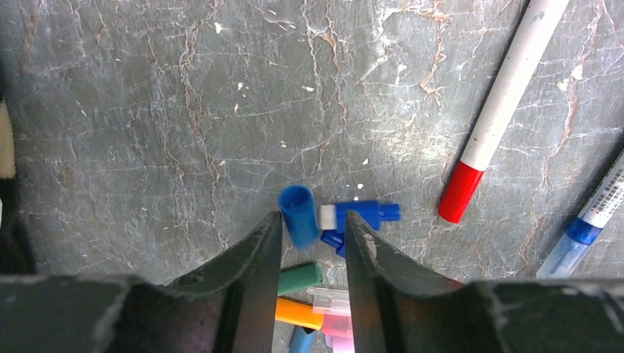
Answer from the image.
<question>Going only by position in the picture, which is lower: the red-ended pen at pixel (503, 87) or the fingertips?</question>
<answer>the fingertips</answer>
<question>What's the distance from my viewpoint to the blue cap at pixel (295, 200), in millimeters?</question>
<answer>154</answer>
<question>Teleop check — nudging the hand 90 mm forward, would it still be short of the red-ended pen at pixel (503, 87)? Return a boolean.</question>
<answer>false</answer>
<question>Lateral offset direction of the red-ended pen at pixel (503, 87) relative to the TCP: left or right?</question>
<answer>right</answer>
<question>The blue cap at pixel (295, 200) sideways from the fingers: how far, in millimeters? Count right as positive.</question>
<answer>-8</answer>
